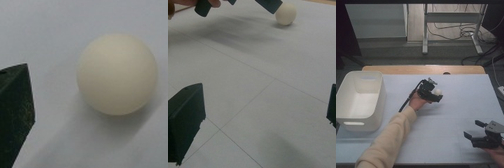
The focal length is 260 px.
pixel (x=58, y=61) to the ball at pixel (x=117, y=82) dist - 5 cm
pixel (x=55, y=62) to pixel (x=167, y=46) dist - 7 cm
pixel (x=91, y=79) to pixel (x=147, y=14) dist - 8 cm
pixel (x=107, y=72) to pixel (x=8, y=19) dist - 9 cm
